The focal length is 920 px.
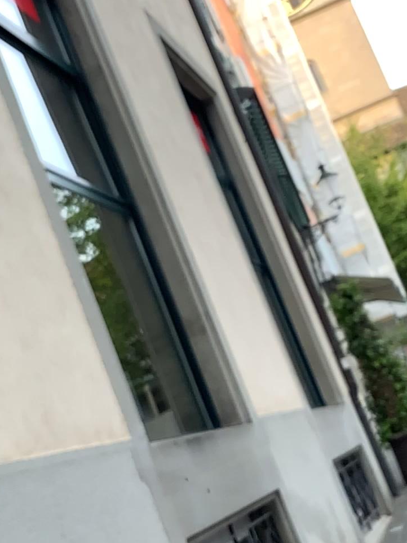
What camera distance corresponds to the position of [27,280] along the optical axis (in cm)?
314

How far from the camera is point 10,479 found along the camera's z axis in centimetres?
248

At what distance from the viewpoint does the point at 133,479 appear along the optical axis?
3172mm

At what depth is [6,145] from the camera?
136 inches

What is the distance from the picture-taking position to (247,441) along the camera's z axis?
181 inches

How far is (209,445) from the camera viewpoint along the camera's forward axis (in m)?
4.22

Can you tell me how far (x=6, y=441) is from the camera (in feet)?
8.36

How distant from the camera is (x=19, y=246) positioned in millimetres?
3194
